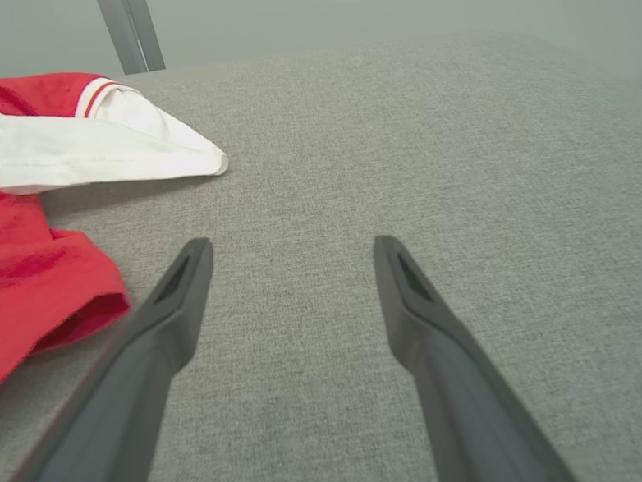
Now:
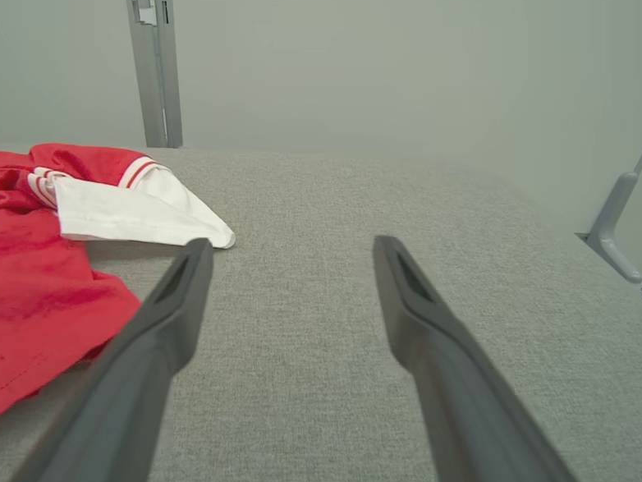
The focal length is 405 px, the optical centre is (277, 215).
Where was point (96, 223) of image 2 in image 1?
[42, 168]
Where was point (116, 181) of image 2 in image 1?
[70, 113]
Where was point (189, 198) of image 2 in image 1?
[165, 120]
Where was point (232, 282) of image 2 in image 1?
[232, 215]
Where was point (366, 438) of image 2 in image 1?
hidden
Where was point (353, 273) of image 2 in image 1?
[386, 179]
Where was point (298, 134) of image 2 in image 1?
[295, 36]
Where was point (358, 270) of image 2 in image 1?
[392, 175]
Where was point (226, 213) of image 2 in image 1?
[214, 133]
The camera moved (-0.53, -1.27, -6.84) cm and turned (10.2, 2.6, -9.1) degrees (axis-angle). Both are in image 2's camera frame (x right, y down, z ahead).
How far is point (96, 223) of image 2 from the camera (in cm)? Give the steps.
In image 1: (42, 168)
Lens distortion: small
Without the rotation = (42, 168) rotated by (-10.2, -2.6, 9.1) degrees = (25, 201)
Parallax in x = 25 - 96 = -71 px
Pixels from centre = 25 - 277 = -252 px
Depth = (focal length · move right - pixels from centre · move ahead) / parallax = (405 · (-0.53) - (-252) · (-6.84)) / (-71) = (-214.65 - 1723.68) / (-71) = -1938.33 / (-71) = 27.3 cm
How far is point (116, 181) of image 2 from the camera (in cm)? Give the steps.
In image 1: (70, 113)
Lens distortion: small
Without the rotation = (70, 113) rotated by (-10.2, -2.6, 9.1) degrees = (67, 153)
Parallax in x = 67 - 116 = -49 px
Pixels from centre = 67 - 277 = -210 px
Depth = (focal length · move right - pixels from centre · move ahead) / parallax = (405 · (-0.53) - (-210) · (-6.84)) / (-49) = (-214.65 - 1436.4) / (-49) = -1651.05 / (-49) = 33.7 cm
